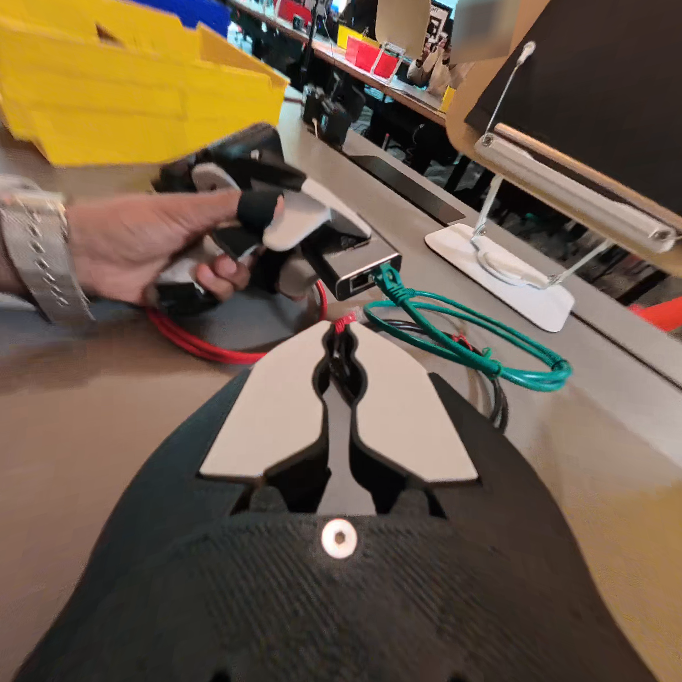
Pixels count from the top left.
<question>How far does point (285, 211) lie from the point of view of this shot?</question>
<answer>Around 7.7 inches.</answer>
<question>Which one's nearer, point (112, 1) or point (169, 112)?</question>
<answer>Point (169, 112).</answer>
<question>Where along the depth axis is the grey table seen at (609, 369), counting from the camera?</question>
<answer>Around 14.2 inches.</answer>
